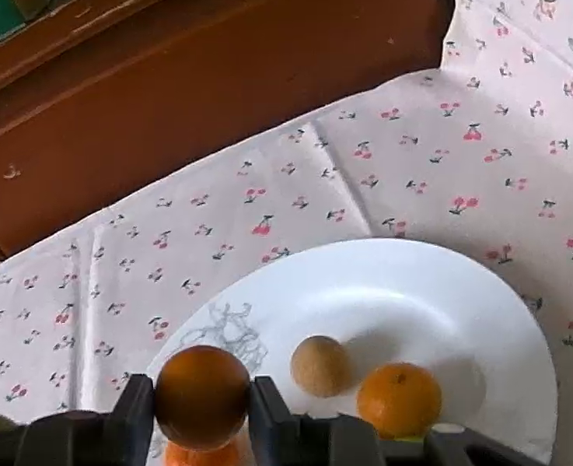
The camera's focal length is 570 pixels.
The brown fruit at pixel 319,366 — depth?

9.7 inches

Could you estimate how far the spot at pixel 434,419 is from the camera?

8.5 inches

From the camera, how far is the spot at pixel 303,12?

15.3 inches

